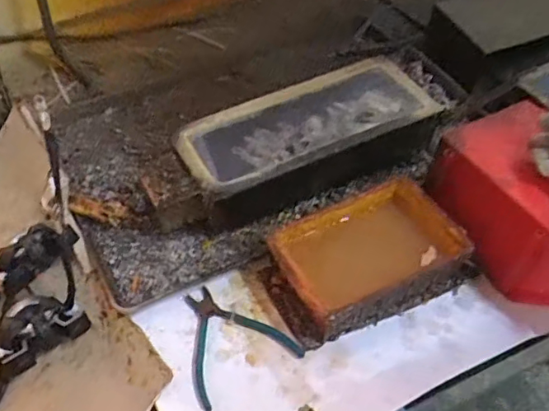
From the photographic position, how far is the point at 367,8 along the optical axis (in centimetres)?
121.2

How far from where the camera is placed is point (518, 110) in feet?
2.338

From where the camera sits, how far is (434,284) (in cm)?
65.0

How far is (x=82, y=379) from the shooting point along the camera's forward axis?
1.927ft

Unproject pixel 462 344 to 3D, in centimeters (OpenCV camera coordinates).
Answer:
(21.1, 15.8, 60.8)

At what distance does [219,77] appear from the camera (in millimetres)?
941

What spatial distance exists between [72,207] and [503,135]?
1.814 ft

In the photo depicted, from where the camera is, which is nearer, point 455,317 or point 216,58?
point 455,317

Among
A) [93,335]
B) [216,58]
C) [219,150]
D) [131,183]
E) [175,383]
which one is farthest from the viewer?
[216,58]

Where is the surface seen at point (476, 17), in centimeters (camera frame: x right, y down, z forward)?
(37.9, -35.3, 108.4)

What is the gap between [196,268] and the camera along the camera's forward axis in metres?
0.669

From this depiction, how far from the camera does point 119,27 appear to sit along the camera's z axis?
1107mm

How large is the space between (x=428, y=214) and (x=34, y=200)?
52.3 cm

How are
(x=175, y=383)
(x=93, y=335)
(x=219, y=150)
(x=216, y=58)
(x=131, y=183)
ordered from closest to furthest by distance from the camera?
(x=175, y=383) < (x=93, y=335) < (x=219, y=150) < (x=131, y=183) < (x=216, y=58)

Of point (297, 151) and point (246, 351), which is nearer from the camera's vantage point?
point (246, 351)

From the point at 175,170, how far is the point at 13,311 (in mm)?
264

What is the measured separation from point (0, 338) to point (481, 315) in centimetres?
56.2

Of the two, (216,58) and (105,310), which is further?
(216,58)

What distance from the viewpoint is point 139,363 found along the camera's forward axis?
576mm

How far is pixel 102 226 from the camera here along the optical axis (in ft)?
2.290

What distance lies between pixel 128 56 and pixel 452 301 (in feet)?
2.362

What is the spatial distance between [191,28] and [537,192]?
28.62 inches

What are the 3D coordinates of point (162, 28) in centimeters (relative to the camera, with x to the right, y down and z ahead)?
(-22.3, -34.8, 106.9)
